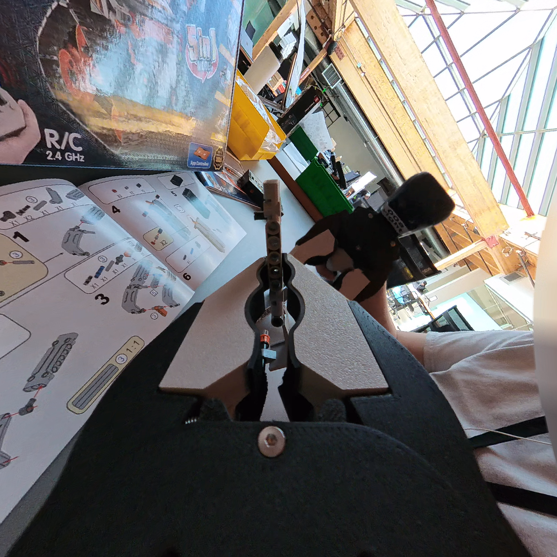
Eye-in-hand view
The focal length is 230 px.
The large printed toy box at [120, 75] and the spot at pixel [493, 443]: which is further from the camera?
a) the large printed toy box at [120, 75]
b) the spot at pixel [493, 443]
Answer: b
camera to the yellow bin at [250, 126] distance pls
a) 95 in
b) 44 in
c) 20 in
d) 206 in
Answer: c
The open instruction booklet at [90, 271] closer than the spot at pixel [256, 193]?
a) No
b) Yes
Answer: b
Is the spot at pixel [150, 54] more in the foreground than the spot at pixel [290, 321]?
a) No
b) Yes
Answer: b
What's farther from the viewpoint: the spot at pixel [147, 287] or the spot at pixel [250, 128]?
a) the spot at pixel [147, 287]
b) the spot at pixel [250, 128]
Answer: b
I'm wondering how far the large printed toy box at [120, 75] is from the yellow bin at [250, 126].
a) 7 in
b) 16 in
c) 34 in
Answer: b
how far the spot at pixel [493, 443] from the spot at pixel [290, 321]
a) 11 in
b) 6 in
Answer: a
